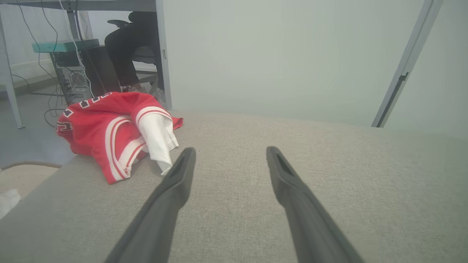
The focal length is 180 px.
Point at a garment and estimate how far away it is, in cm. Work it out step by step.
Pixel: (106, 132)
Opposite edges: (114, 91), (128, 178)
Size in the image = √((128 - 114)² + (178 - 91)²) = 88 px
Physical size ≈ 14.9 cm
Depth = focal length × physical size / size in the image = 180 × 14.9 / 88 = 30.5 cm
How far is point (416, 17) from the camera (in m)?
0.624
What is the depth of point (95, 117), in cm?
29.2
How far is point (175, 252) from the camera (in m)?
0.195
